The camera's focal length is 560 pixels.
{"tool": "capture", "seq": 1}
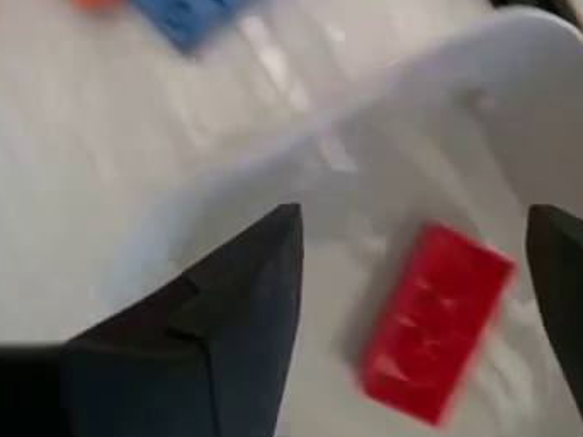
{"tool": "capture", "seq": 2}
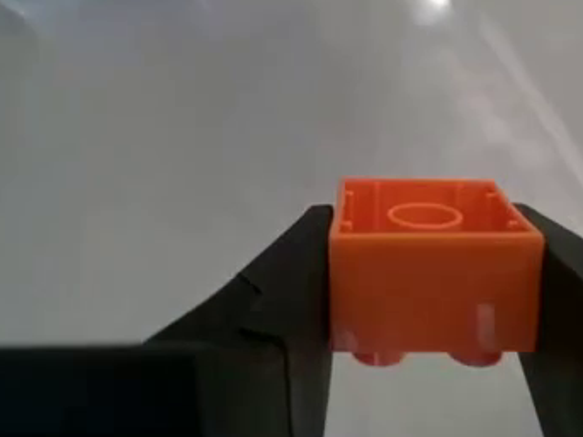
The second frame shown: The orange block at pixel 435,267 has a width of 0.03 m.
